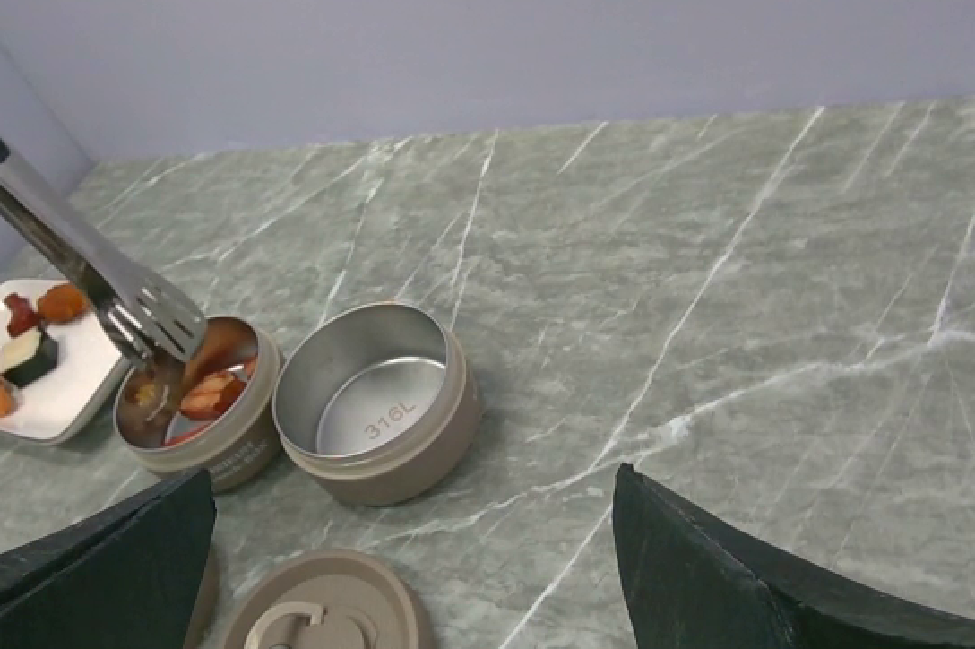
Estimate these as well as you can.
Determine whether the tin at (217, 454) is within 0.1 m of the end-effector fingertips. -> no
